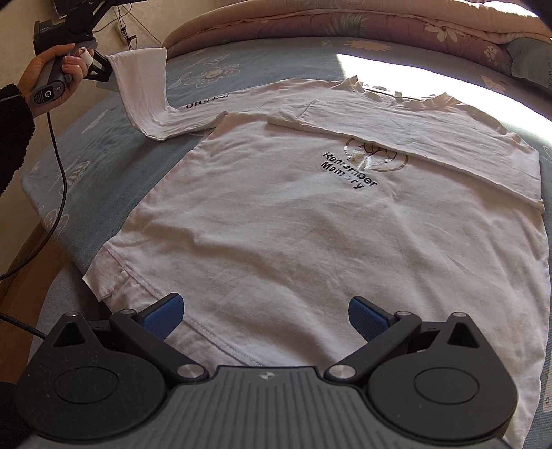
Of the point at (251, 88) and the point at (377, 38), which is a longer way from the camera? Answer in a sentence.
That would be the point at (377, 38).
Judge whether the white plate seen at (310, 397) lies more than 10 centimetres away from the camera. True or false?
I can't spot any white plate.
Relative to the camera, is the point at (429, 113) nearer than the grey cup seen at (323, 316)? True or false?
I can't answer that: there isn't a grey cup in the photo.
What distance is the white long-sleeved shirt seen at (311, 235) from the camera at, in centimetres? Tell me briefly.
Roughly 22 centimetres from the viewpoint.
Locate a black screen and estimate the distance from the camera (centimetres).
I can't see the black screen here.
